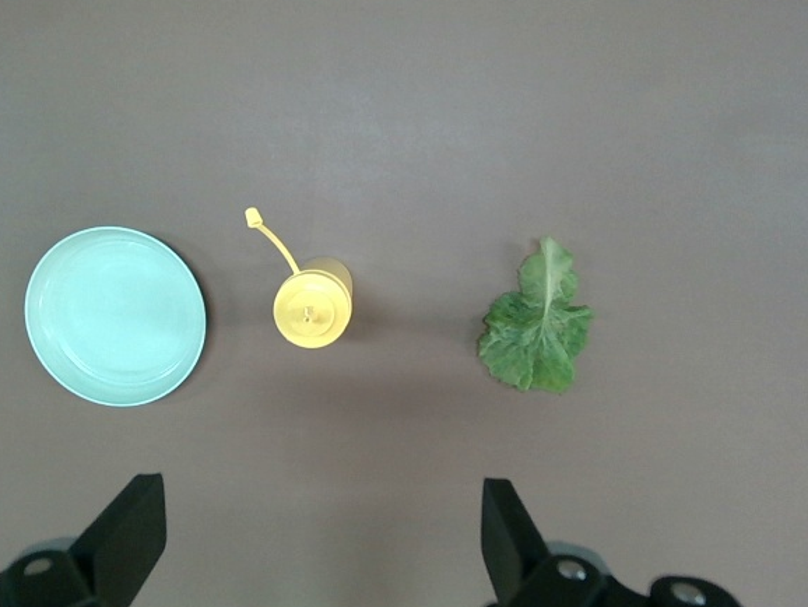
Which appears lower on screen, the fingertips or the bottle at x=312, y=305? The fingertips
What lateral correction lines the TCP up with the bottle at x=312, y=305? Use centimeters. 2.8 cm to the left
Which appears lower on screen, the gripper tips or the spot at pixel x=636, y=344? The gripper tips
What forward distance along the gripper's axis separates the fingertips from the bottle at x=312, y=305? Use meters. Around 0.274 m
